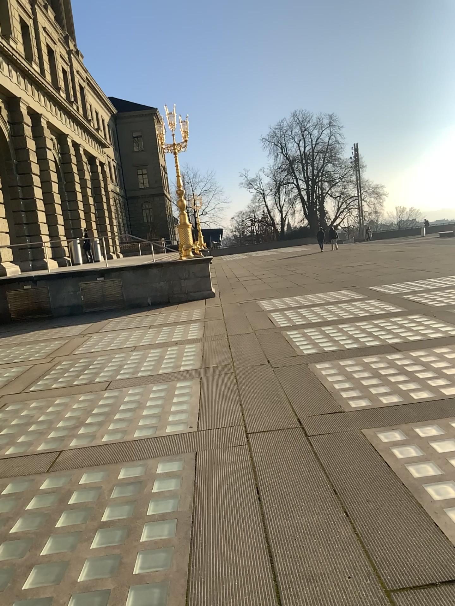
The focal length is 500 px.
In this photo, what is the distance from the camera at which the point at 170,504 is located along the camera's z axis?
3.03m

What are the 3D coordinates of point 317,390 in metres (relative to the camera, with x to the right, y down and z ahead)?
(0.85, 0.88, 4.71)

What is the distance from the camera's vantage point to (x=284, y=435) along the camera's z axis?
12.5 feet

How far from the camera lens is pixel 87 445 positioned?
402cm

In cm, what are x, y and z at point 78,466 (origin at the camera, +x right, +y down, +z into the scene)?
(-107, 122, 362)

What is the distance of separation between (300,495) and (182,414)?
5.90 feet

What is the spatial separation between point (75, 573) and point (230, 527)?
2.61 feet

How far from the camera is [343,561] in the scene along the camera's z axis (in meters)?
2.32

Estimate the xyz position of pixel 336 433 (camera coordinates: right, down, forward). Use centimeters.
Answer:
(81, 101, 373)

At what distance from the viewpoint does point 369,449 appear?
11.1ft

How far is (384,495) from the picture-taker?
2814 mm

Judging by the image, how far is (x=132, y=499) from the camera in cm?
312

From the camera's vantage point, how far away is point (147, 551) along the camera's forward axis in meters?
2.58

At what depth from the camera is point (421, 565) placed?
2.20m

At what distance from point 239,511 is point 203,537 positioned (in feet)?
0.92
